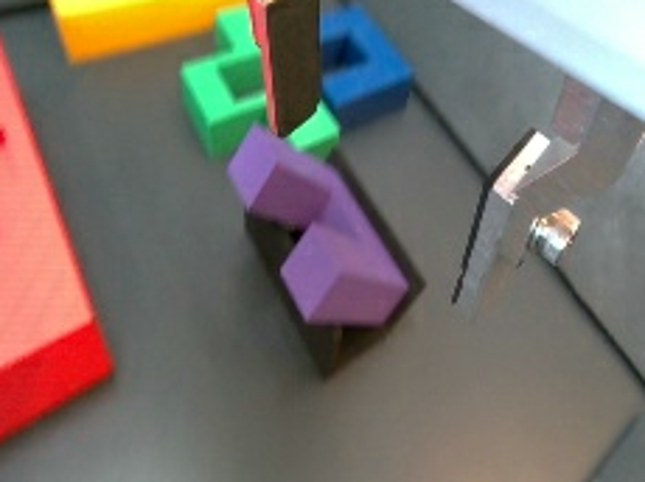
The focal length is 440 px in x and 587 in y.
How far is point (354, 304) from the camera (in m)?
0.278
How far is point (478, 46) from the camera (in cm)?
45.3
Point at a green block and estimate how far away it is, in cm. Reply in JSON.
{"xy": [222, 93], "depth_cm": 38.0}
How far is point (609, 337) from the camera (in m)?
0.379
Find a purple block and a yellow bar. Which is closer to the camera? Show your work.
Purple block: at (279, 183), depth ≈ 28.0 cm
Yellow bar: at (99, 15), depth ≈ 39.6 cm
Depths: 28.0 < 39.6
Answer: purple block
